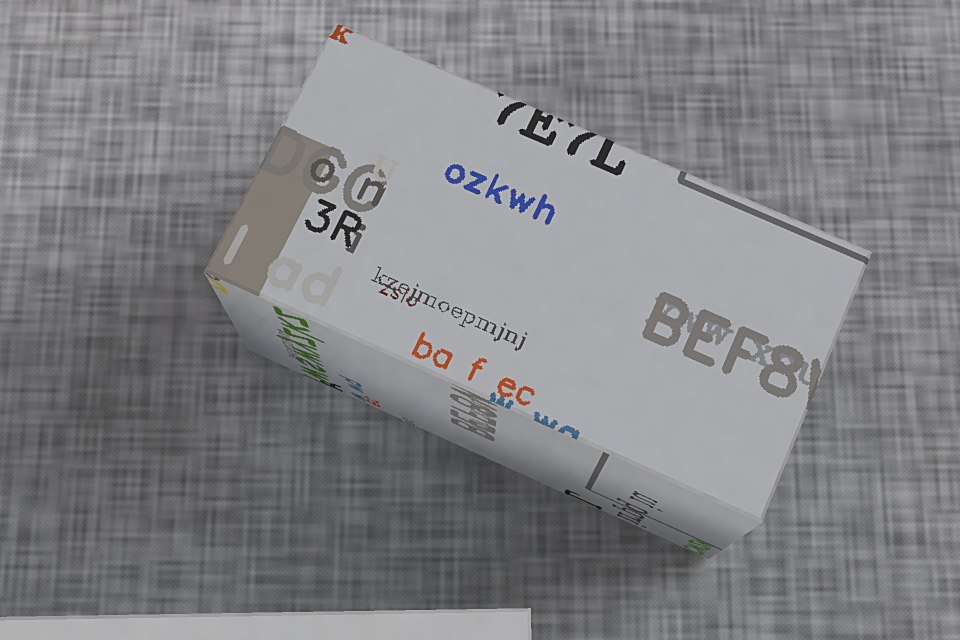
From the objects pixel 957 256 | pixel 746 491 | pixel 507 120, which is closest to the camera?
pixel 746 491

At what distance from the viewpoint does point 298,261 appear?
0.34m

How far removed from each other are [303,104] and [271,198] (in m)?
0.03

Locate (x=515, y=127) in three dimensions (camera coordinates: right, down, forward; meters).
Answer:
(0.008, -0.045, 0.353)

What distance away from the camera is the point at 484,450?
1.306 ft

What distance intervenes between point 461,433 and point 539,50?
0.12m

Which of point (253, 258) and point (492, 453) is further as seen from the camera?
point (492, 453)

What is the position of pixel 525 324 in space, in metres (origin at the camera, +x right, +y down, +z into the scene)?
(0.010, 0.001, 0.341)

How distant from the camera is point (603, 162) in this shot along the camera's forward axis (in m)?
0.35

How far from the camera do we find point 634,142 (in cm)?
43.3

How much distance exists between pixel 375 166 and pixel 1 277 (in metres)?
0.13

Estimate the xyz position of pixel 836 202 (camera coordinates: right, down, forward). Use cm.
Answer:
(10.2, -3.4, 42.9)

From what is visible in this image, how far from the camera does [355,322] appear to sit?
1.116 feet

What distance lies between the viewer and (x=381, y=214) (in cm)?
34.7

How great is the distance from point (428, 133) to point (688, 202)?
63mm

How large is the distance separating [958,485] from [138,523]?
22.2 cm

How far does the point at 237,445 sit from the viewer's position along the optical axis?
40.8 centimetres

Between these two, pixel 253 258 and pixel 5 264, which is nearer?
pixel 253 258

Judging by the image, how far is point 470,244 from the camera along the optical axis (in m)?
0.34

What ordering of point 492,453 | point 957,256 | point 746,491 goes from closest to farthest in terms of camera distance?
point 746,491 → point 492,453 → point 957,256

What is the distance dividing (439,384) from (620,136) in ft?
0.40

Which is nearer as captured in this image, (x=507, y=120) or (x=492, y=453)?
(x=507, y=120)

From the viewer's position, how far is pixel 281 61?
438 mm
